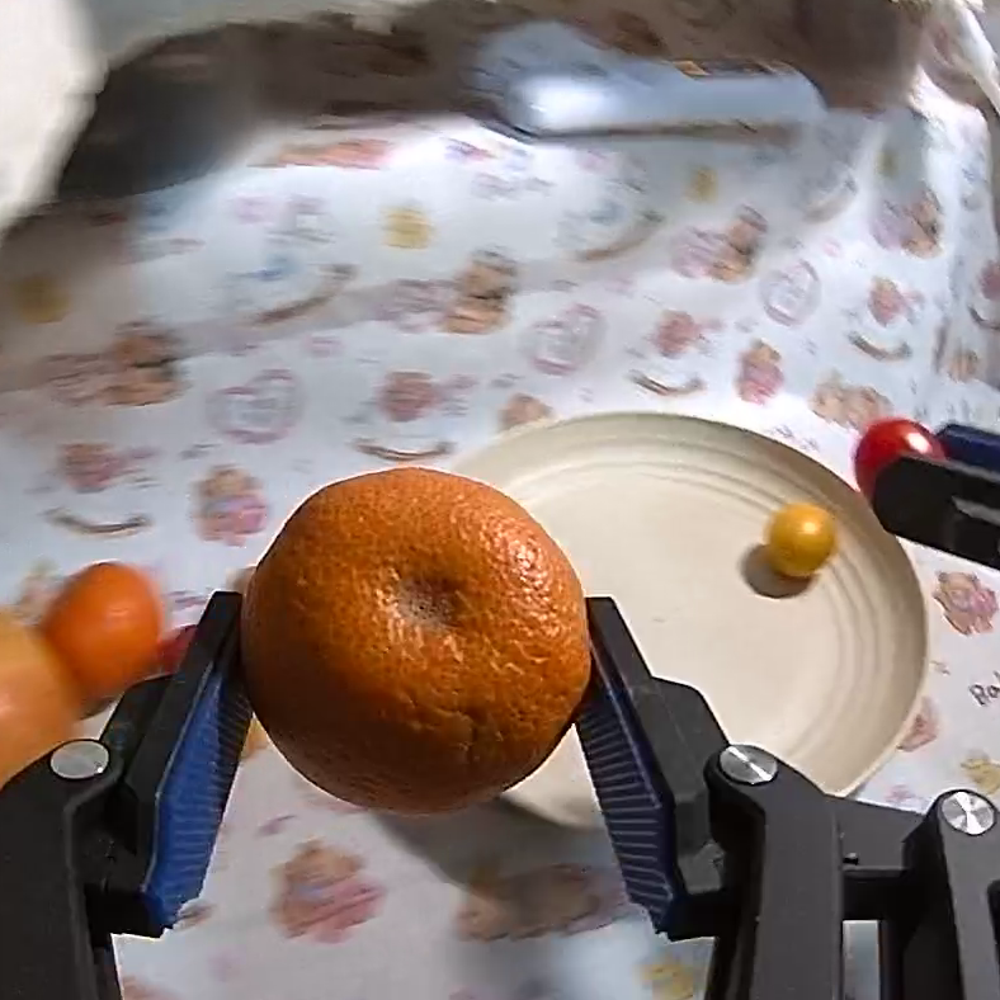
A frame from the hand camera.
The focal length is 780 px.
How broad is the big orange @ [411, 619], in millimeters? 45 mm.
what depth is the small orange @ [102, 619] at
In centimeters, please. 23.7 cm.
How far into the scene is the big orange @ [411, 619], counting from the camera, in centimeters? 9.1 cm.
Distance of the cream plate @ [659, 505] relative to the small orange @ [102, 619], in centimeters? 21.5 cm.
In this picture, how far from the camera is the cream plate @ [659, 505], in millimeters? 303 mm.
